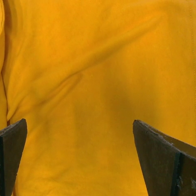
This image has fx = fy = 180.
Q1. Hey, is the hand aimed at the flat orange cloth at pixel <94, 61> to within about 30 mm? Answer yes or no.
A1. yes

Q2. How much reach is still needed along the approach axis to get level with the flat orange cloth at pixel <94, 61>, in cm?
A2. 9.5

